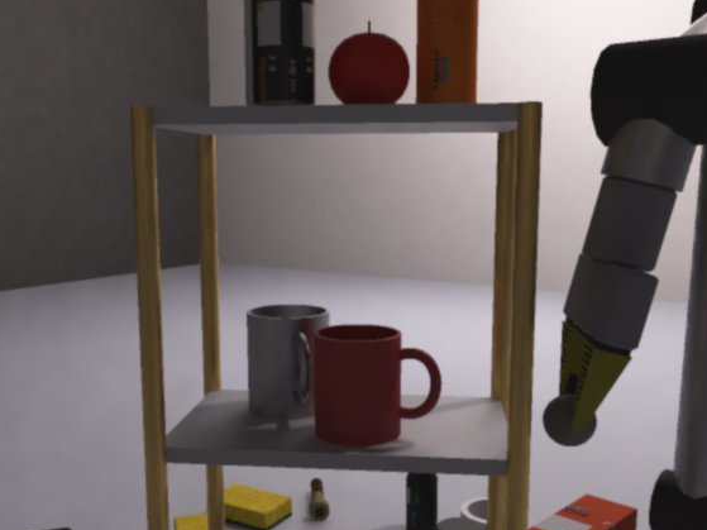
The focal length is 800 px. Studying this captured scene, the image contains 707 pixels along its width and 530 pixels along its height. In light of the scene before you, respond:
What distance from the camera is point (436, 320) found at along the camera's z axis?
2852mm

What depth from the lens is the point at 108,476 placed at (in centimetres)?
138.6

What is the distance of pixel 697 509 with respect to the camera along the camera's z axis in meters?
0.918

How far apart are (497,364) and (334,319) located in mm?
2073

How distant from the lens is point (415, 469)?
65.6 centimetres

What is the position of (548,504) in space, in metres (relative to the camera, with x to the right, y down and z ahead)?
(0.312, 0.383, 1.277)

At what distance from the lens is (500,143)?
2.597ft

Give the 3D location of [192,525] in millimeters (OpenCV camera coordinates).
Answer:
(-230, 373, 1129)

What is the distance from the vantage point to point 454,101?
0.687 metres

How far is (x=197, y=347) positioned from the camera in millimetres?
2416

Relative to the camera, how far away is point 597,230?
24.62 inches
